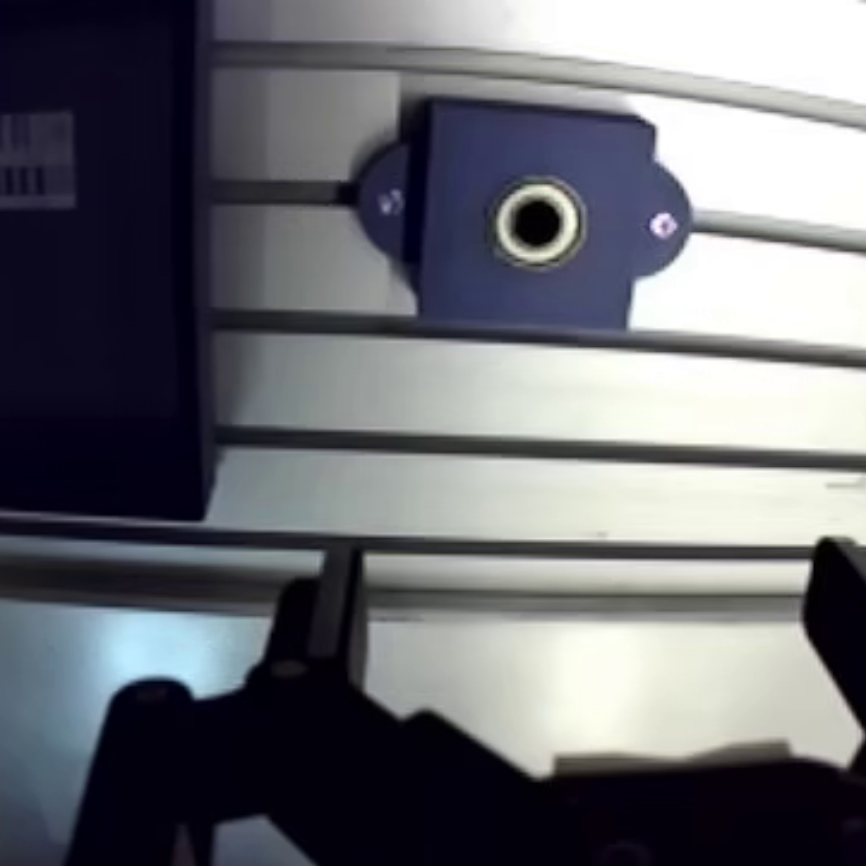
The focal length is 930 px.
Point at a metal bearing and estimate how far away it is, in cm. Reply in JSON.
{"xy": [538, 221], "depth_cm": 29.8}
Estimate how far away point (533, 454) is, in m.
0.374
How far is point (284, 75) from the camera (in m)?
0.292
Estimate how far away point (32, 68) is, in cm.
27.6
